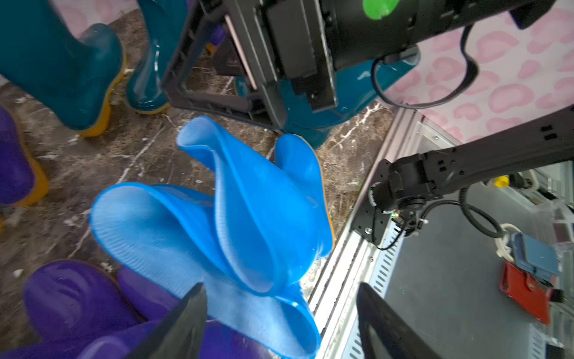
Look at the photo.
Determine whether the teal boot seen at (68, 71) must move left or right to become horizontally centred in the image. right
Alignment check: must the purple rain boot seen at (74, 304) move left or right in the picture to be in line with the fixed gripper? right
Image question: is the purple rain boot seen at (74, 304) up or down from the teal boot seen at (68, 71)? down
